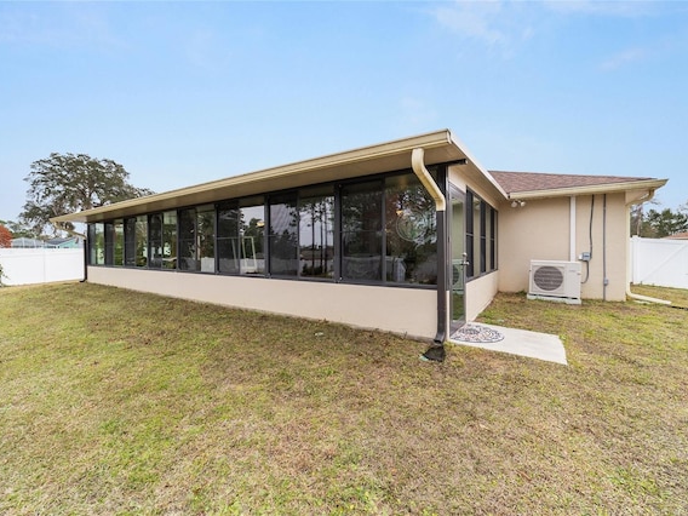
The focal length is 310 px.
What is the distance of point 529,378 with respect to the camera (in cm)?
287

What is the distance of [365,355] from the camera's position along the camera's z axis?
12.0 ft

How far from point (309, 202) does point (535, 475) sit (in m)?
4.46

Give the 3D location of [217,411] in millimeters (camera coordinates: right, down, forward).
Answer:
(-1029, 1259, 2606)

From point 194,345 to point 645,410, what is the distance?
4.83 metres

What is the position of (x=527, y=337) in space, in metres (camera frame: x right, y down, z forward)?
(2.47, 1.06, 4.01)

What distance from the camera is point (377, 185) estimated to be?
4382 mm

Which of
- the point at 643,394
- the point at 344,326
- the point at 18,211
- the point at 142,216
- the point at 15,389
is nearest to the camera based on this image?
the point at 643,394

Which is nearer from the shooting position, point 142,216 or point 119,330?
point 119,330

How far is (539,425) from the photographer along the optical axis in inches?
85.6

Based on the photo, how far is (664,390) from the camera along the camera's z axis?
2.57 metres

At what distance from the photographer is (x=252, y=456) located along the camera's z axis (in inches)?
80.2

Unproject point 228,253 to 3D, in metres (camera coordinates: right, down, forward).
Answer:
(-2.40, -0.09, 6.65)

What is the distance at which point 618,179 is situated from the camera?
238 inches

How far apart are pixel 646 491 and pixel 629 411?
3.07ft

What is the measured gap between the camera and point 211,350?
13.5 ft

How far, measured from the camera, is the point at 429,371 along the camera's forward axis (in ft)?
10.3

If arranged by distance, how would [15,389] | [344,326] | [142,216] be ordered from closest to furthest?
[15,389] → [344,326] → [142,216]

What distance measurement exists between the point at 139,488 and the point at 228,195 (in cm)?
522

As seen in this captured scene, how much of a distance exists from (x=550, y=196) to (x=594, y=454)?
6202 millimetres

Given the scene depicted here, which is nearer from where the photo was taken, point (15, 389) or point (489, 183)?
point (15, 389)

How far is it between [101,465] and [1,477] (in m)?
0.55

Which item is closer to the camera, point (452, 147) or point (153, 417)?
point (153, 417)
